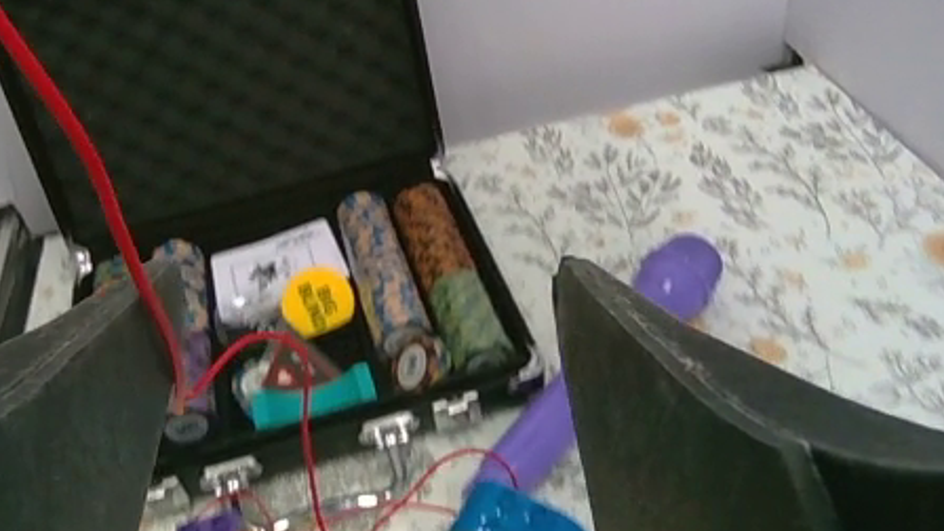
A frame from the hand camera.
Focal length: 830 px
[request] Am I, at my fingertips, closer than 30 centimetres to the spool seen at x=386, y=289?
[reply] No
